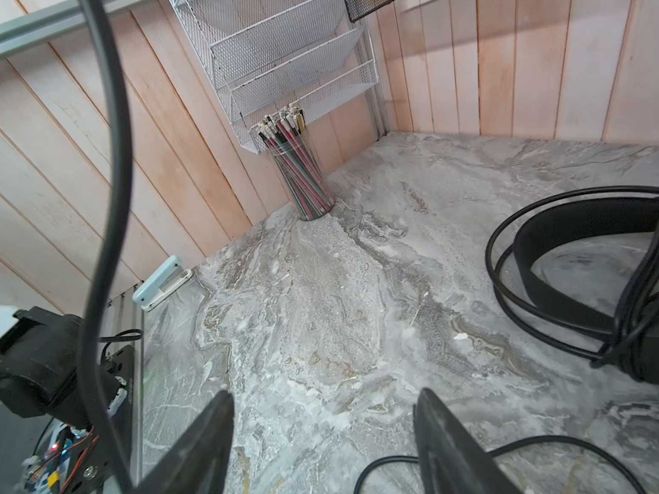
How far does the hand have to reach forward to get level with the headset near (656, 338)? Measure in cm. 6.4 cm.
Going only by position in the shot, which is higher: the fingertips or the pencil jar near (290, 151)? The pencil jar near (290, 151).
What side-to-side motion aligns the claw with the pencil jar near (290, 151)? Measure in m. Left 0.050 m.
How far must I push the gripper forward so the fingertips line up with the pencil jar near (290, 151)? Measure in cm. 44.6 cm.
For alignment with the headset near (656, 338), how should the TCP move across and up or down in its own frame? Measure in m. Right 0.201 m and down 0.037 m.
